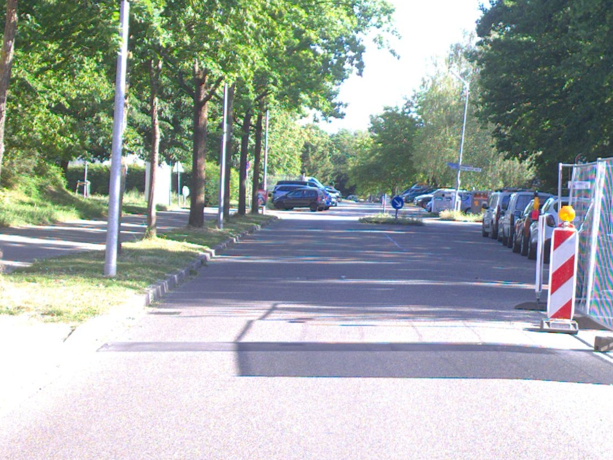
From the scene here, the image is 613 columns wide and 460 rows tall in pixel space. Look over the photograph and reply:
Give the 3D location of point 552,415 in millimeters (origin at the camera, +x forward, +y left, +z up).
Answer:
(13079, -1713, -1279)

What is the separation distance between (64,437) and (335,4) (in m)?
41.1

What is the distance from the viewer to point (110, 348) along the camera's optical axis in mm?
18418

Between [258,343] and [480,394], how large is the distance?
507 cm

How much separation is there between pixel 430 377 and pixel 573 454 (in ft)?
14.6

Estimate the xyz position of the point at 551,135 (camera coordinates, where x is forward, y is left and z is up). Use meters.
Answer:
(69.92, -9.11, 3.49)

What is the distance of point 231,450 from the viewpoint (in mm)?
11326

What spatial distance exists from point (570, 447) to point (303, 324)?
33.9 feet

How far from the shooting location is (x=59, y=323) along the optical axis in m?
19.7

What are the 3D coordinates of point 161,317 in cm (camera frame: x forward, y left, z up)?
(2271, 174, -104)

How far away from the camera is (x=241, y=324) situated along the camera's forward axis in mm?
21622

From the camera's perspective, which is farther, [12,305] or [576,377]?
[12,305]

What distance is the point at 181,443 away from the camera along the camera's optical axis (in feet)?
38.0

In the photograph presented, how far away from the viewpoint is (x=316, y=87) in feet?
258

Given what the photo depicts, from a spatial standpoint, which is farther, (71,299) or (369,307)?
(369,307)

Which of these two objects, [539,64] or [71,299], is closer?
[71,299]

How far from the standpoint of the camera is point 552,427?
41.0 ft

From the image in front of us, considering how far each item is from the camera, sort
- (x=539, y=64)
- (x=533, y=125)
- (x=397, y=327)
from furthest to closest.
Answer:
(x=533, y=125)
(x=539, y=64)
(x=397, y=327)

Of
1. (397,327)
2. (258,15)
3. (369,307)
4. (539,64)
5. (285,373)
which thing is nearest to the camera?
(285,373)

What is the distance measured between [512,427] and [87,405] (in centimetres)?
315

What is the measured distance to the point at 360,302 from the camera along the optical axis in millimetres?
26285

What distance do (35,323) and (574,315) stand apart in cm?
607

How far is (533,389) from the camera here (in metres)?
14.8
